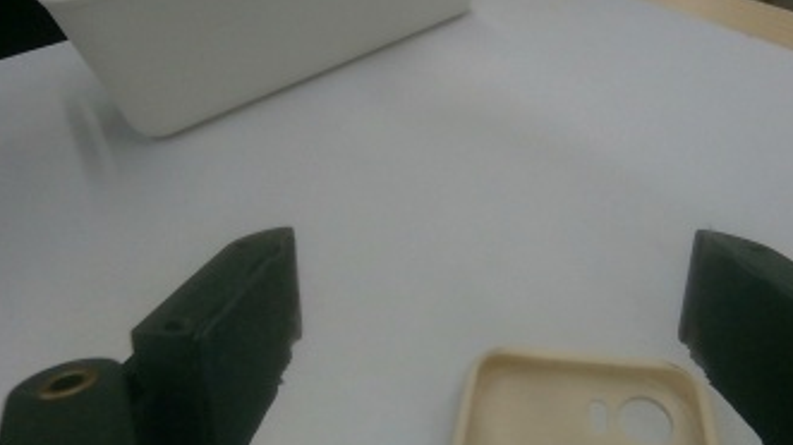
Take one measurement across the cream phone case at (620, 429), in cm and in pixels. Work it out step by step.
Actual span ≈ 8.3 cm
Edges: (456, 429), (712, 429)
Apparent span = 712 − 456 = 256 px
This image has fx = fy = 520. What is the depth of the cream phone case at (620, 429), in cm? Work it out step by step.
Distance from the camera = focal length × actual span ÷ apparent span = 520 × 8.3 ÷ 256 = 16.9 cm
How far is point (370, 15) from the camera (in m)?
0.354
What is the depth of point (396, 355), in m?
0.205
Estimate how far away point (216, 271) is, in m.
0.078
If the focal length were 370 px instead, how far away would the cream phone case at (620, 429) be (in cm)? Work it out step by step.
Distance from the camera = focal length × actual span ÷ apparent span = 370 × 8.3 ÷ 256 = 12.0 cm
